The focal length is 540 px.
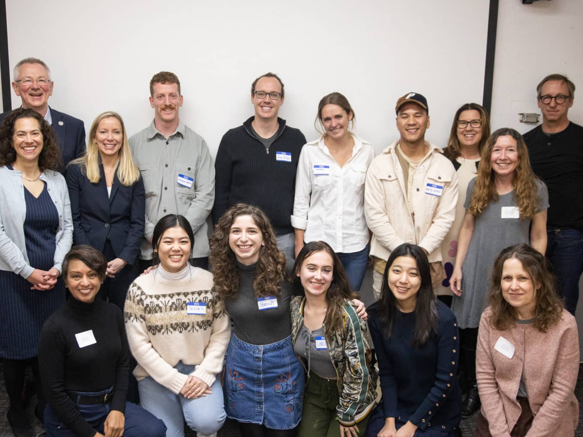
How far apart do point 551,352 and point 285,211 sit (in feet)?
4.98

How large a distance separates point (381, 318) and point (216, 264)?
2.67 ft

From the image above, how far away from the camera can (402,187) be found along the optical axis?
9.71ft

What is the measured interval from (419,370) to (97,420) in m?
1.44

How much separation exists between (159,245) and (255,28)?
1.61 metres

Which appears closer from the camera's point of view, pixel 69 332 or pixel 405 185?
pixel 69 332

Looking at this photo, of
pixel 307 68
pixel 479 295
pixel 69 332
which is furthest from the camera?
pixel 307 68

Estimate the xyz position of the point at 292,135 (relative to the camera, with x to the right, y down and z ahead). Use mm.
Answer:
(5, -487, 3184)

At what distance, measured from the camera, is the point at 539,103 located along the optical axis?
3.20 metres

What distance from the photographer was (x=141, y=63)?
335 centimetres

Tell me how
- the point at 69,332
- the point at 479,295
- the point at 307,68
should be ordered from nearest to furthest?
the point at 69,332 → the point at 479,295 → the point at 307,68

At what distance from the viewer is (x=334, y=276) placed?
253 centimetres

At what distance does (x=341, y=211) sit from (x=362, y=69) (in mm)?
996

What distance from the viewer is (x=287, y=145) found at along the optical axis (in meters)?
3.15

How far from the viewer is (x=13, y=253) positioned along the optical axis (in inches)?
99.1

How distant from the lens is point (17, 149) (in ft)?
8.50

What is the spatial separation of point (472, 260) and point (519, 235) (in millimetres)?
261

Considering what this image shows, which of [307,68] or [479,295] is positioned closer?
[479,295]

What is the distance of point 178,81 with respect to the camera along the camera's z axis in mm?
3059

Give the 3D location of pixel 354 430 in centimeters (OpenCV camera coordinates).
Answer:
(29, 97, 243)

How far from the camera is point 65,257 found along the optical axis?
8.06 ft

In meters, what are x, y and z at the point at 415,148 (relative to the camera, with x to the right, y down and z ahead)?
(0.68, -0.39, 3.03)

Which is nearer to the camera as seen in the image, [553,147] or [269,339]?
[269,339]
